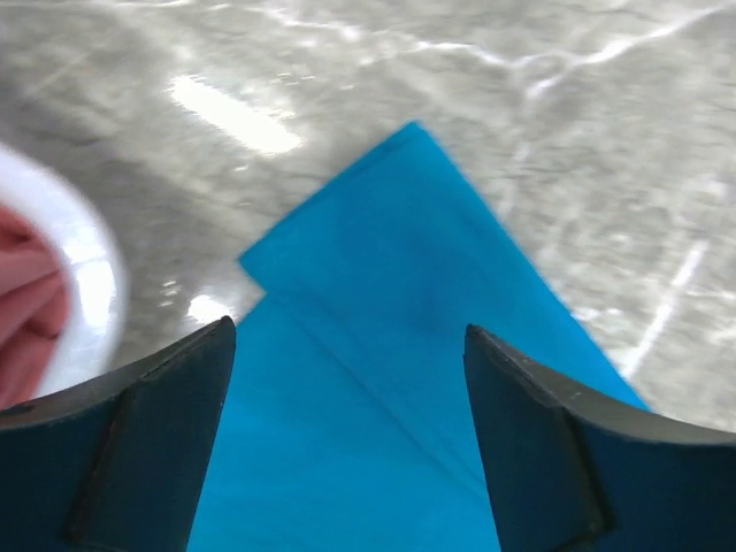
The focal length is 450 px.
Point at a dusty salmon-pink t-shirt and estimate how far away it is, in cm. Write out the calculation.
Pixel: (35, 309)
Opposite edges: (33, 230), (33, 391)
Size in pixels = 391 - 230 = 161 px
True size ≈ 7.8 cm
Distance from the camera = focal length × true size / size in pixels = 450 × 7.8 / 161 = 21.8 cm
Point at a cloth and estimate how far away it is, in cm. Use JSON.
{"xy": [346, 447], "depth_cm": 26.3}
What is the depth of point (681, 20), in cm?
23.3
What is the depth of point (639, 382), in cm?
28.3
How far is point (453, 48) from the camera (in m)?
0.22
